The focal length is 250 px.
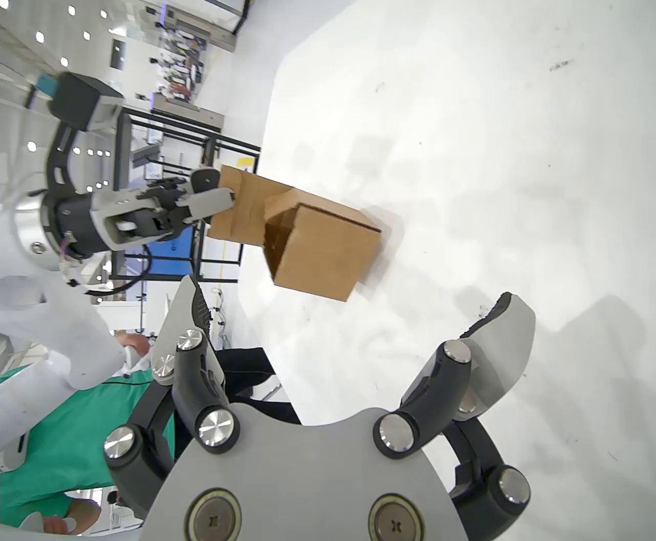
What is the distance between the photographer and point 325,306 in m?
0.355

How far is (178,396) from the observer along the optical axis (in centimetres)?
6.8

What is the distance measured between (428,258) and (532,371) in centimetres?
10.7

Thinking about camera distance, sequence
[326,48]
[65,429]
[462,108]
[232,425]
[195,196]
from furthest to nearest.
[65,429], [326,48], [195,196], [462,108], [232,425]

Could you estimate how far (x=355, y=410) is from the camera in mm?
286

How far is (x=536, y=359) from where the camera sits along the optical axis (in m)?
0.146

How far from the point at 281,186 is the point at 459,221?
179mm

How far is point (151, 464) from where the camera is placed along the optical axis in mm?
63

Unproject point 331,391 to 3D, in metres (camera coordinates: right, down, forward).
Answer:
(0.018, 0.168, 0.326)

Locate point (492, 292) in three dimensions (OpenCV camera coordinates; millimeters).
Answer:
(125, 19, 171)

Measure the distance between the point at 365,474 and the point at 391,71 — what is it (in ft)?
1.130

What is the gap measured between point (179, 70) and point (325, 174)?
519.9 cm

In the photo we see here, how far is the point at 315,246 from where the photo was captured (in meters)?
0.231

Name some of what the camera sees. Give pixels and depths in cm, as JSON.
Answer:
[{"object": "carton", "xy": [318, 251], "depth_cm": 23.5}]

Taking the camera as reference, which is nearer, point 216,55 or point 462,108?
point 462,108

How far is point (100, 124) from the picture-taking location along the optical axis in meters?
0.194

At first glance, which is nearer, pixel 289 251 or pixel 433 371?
pixel 433 371

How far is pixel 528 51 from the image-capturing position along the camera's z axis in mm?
152
